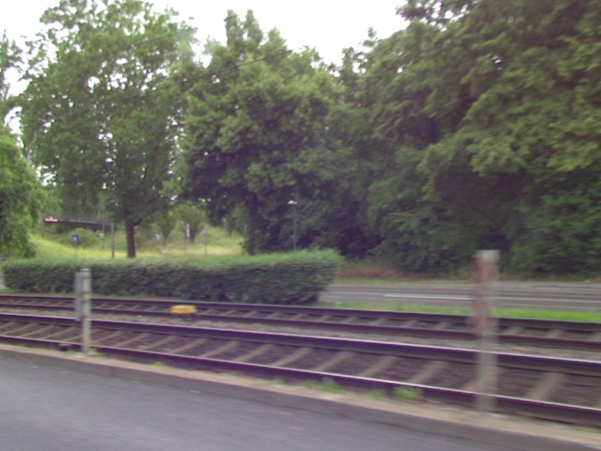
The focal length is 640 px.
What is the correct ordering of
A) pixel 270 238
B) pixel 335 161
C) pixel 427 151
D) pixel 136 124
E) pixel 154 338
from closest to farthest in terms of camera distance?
pixel 154 338
pixel 427 151
pixel 335 161
pixel 136 124
pixel 270 238

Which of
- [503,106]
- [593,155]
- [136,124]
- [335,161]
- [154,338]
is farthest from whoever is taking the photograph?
[136,124]

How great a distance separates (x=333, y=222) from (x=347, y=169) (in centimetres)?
933

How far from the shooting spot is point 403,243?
2768 cm

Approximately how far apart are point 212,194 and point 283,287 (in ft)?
48.4

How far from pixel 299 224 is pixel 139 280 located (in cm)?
2586

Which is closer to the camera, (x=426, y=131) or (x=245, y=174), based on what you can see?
(x=245, y=174)

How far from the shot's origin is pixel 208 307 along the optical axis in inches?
612

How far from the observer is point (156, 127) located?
104 feet

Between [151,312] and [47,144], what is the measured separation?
21.0 meters

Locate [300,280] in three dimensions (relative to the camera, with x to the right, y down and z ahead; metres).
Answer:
(-0.02, 1.28, 15.22)

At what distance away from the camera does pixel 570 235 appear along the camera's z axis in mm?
22208

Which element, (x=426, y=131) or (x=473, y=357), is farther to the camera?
(x=426, y=131)

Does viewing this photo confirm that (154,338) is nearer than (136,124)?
Yes

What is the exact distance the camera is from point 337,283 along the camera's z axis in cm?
1566

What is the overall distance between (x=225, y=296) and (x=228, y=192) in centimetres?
1326

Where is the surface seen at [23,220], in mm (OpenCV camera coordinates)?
(-26073, -461, 58285)

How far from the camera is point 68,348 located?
9.56m

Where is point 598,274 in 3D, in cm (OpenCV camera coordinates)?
(995, 164, 2245)

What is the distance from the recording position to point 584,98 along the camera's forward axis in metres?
22.7

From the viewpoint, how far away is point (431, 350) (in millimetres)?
7955

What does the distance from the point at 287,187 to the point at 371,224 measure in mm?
6099

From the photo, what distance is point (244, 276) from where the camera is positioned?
16.2m
